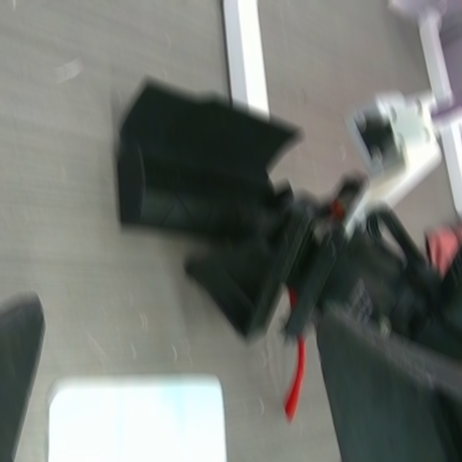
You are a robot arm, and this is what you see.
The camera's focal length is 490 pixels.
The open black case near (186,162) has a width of 10 centimetres.
